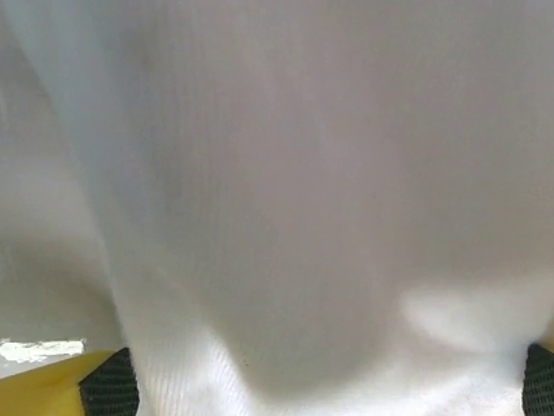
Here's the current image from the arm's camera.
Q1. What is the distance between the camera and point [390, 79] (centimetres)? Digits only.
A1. 7.3

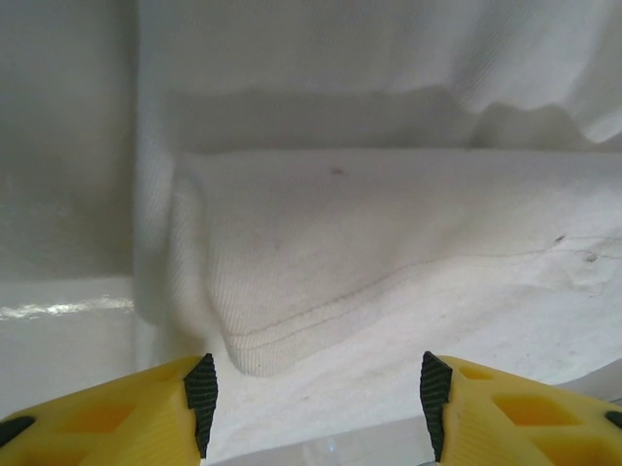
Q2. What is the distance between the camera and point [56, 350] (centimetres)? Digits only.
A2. 10.4

